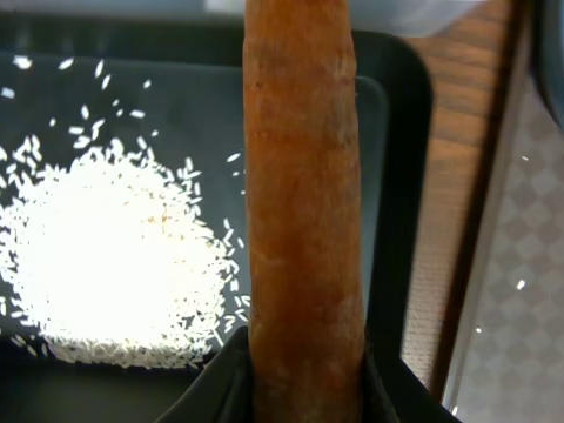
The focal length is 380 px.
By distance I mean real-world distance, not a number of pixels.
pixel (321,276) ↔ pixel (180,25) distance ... 5.3 inches.
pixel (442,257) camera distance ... 8.0 inches.
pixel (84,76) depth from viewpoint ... 7.7 inches.
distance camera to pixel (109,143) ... 7.9 inches.
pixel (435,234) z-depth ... 7.9 inches.
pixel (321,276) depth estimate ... 2.8 inches.
